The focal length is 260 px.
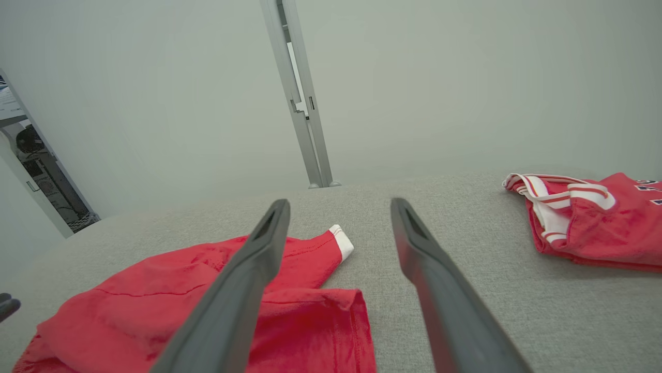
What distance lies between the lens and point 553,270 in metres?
0.231

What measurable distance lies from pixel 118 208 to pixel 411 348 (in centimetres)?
124.2

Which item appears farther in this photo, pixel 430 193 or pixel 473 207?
pixel 430 193

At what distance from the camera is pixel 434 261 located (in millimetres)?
77

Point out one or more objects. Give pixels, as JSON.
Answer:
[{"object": "open doorway", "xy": [42, 176]}]

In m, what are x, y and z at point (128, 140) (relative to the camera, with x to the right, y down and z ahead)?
(-0.693, -0.156, 0.857)

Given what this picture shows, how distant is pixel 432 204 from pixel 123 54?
0.923m

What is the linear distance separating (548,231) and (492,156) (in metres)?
0.528

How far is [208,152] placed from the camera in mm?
829

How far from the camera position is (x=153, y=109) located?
786 millimetres

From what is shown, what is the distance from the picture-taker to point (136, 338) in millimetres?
205

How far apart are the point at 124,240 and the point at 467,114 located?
80.2cm

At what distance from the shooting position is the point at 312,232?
35.2 cm

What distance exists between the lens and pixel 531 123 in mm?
634

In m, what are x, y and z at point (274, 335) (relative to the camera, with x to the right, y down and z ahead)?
(-0.045, 0.120, 0.204)

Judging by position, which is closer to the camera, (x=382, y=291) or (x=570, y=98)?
(x=382, y=291)

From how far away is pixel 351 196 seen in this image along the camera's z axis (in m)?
0.434

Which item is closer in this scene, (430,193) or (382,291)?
(382,291)
